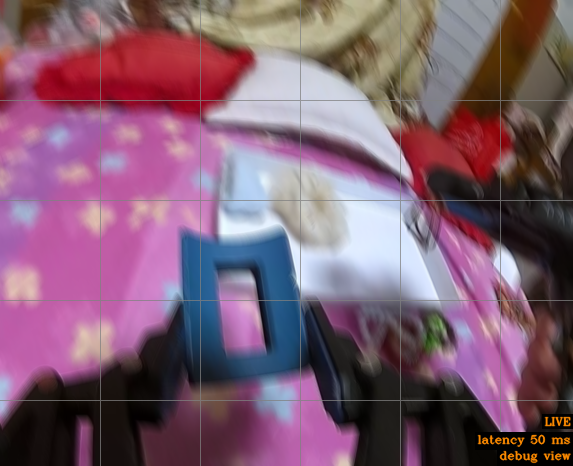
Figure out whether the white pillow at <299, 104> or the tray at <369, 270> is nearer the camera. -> tray
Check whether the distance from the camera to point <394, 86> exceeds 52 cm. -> yes
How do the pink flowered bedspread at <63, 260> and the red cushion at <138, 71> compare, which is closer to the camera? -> pink flowered bedspread
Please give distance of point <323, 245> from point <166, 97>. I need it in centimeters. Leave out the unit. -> 36.0
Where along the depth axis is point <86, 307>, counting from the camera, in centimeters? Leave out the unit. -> 19.3
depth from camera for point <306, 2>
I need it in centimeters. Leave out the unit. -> 74.9
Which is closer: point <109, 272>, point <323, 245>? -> point <109, 272>
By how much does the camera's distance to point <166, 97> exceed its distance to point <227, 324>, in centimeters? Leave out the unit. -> 19.1
